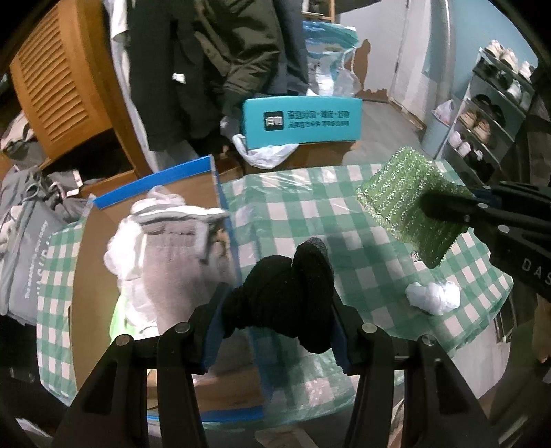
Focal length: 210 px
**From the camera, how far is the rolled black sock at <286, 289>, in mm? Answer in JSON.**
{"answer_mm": 92}

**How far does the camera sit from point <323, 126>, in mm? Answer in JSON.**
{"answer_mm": 516}

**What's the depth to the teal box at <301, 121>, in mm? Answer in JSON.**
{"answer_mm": 495}

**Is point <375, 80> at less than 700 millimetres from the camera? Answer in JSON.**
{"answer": false}

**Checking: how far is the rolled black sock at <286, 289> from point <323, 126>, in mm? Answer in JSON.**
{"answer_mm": 544}

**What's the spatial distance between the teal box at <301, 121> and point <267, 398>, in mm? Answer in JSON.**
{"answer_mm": 564}

